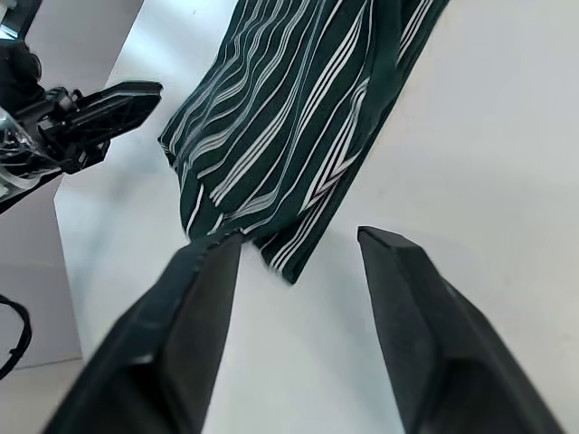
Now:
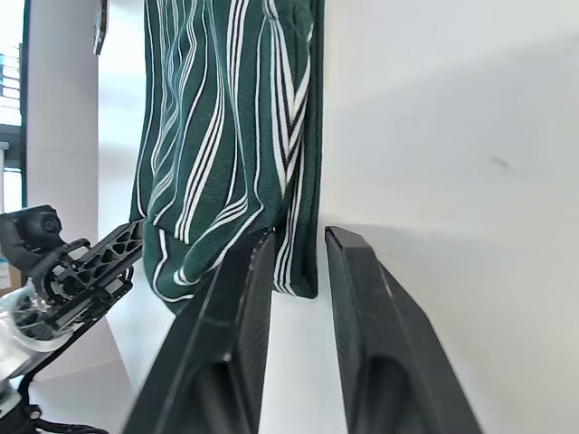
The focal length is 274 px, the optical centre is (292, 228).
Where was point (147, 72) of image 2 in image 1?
[227, 42]
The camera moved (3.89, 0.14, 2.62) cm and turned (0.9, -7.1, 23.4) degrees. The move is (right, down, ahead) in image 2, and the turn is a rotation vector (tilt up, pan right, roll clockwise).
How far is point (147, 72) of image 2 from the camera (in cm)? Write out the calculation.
In image 1: (227, 42)
Lens distortion: small
Without the rotation = (227, 42) rotated by (-0.9, 7.1, -23.4) degrees = (198, 87)
Shift in x = 198 - 147 = 51 px
Pixels from centre = 198 - 292 = -94 px
Depth = (focal length * move right - pixels from centre * move ahead) / shift = (274 * 3.89 - (-94) * 2.62) / 51 = (1065.86 - (-246.28)) / 51 = 1312.14 / 51 = 25.7 cm
